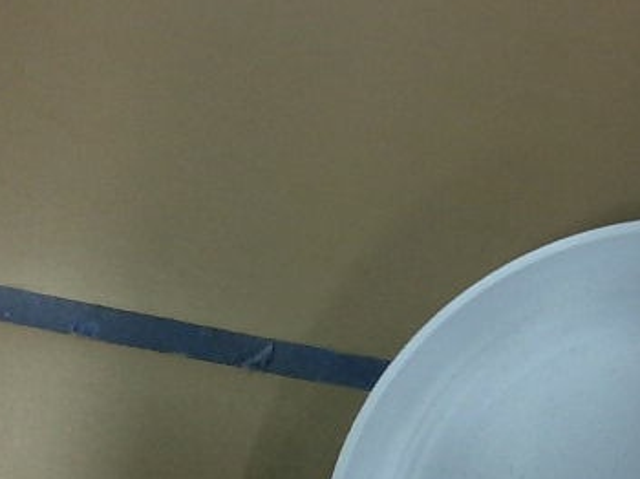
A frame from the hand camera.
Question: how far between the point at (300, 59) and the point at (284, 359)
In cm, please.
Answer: A string stretched from the point at (300, 59) to the point at (284, 359) would measure 8.9 centimetres.

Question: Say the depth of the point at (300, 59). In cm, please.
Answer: The point at (300, 59) lies at roughly 25.9 centimetres from the camera.

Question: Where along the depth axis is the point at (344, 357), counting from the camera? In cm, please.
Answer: The distance from the camera to the point at (344, 357) is 25.0 centimetres.

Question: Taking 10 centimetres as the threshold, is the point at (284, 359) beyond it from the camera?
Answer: Yes.

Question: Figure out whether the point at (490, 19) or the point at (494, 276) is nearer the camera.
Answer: Of the point at (494, 276) and the point at (490, 19), nearest the camera position is the point at (494, 276).

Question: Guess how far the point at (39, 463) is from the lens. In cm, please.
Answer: The distance from the camera to the point at (39, 463) is 25.1 centimetres.

